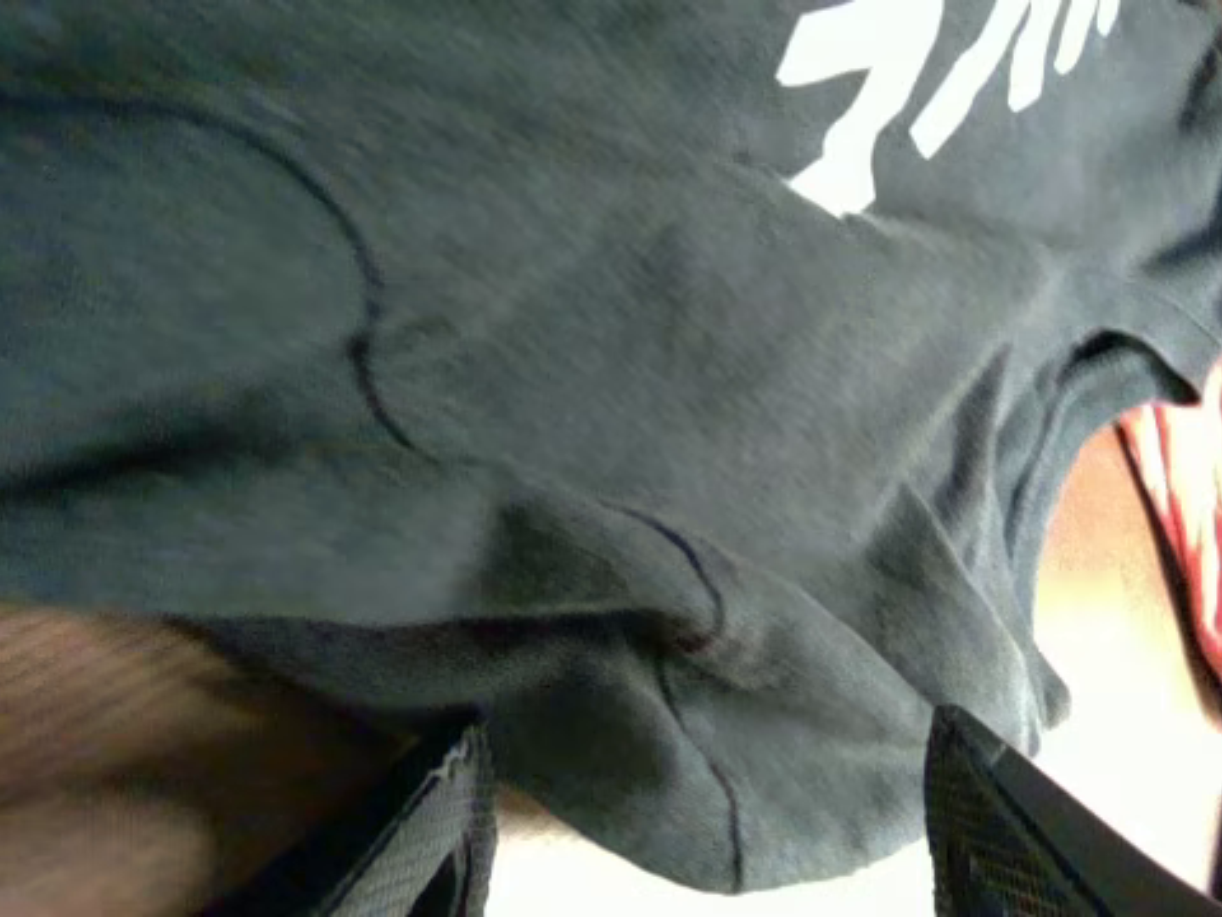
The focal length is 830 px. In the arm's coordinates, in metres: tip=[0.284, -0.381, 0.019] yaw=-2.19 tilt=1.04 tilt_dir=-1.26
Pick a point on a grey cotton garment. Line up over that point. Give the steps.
Grey cotton garment: at (421, 380)
Where the gripper would land: (630, 750)
Gap right in the image ≈ -0.038 m
Gap up in the image ≈ 0.036 m
Image right, in the arm's axes = (cos(yaw), sin(yaw)) = (cos(-2.19), sin(-2.19)) = (-0.580, -0.814)
Image up, in the arm's axes = (-sin(yaw), cos(yaw)) = (0.814, -0.580)
Move = gap right · image right + gap up · image up = -0.038 · (-0.580, -0.814) + 0.036 · (0.814, -0.580) = (0.051, 0.010) m
Goal = tip + move = (0.284, -0.381) + (0.051, 0.010) = (0.335, -0.371) m
Length of the move = √(0.051² + 0.010²) = 0.052 m
Lined up already (within 0.02 m)? 0.052 ≥ 0.02, so no
